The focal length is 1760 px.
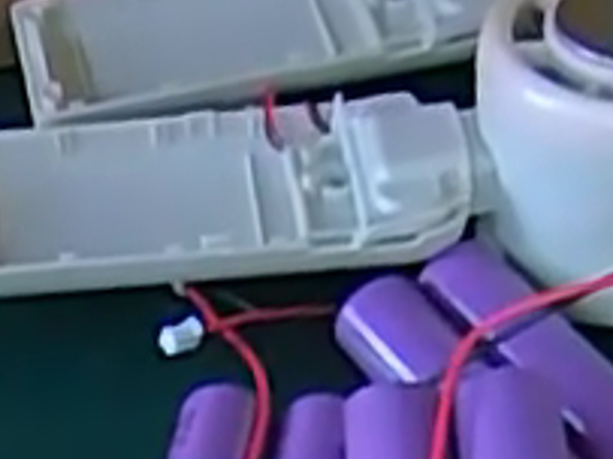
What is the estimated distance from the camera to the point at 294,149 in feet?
1.196

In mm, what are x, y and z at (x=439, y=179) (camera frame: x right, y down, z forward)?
(25, -9, 342)

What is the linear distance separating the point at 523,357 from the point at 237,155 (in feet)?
0.293

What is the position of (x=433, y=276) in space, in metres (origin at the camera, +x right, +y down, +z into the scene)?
(0.024, 0.009, 0.349)

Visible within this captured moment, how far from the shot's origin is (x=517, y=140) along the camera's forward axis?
0.339 metres

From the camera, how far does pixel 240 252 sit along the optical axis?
0.336 m

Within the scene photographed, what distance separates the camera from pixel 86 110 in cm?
36.7

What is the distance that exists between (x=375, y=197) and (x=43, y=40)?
9.9cm

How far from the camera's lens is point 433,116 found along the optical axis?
13.99 inches

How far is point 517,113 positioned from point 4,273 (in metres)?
0.101

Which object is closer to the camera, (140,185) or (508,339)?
(508,339)

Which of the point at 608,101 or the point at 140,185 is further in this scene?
the point at 140,185

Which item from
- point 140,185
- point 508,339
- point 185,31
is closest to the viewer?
point 508,339

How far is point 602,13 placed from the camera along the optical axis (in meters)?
0.353

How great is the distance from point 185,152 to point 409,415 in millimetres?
88

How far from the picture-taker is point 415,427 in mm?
308

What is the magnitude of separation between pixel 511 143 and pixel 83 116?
89mm

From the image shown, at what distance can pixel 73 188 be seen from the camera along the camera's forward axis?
367 mm

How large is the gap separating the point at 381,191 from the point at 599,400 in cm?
5.8

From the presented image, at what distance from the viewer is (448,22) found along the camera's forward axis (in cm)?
38.0

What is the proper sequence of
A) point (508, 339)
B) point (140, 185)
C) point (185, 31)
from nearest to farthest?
point (508, 339)
point (140, 185)
point (185, 31)

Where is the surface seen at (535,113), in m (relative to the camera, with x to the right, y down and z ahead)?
(0.042, -0.021, 0.334)
